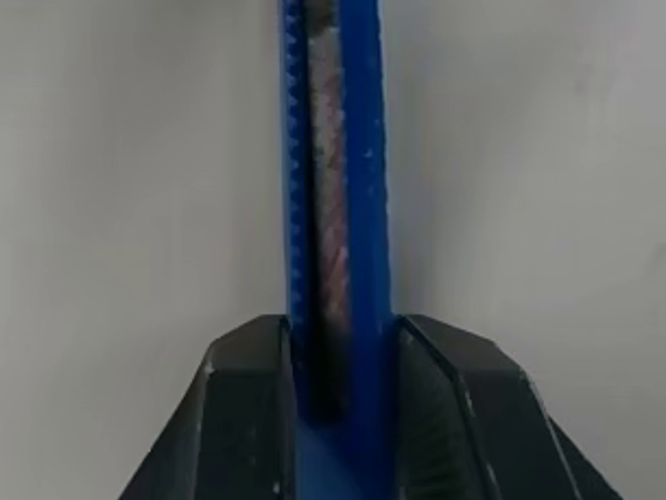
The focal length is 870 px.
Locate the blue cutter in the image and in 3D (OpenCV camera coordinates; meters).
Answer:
(328, 125), at (-0.001, -0.015, 0.103)

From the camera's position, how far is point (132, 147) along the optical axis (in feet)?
0.378

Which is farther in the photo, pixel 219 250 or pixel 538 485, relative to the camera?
pixel 219 250

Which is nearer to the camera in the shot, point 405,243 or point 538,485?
point 538,485

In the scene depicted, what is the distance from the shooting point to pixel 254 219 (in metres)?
0.104

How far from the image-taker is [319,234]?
0.331 feet

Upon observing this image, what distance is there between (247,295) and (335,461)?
0.071 ft

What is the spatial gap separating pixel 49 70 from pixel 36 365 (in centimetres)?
4.4

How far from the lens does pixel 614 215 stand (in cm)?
9.5

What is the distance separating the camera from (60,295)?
11.4 cm

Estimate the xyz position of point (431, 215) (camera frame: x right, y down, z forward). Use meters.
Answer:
(0.011, -0.004, 0.101)

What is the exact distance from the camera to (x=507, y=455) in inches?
2.75

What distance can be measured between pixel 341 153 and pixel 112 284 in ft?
0.114

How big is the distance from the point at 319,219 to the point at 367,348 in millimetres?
17

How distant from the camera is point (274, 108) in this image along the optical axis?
108mm

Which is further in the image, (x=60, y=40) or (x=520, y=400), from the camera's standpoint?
(x=60, y=40)

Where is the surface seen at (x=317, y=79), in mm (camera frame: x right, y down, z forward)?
(-2, -21, 106)

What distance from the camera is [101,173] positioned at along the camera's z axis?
0.116m
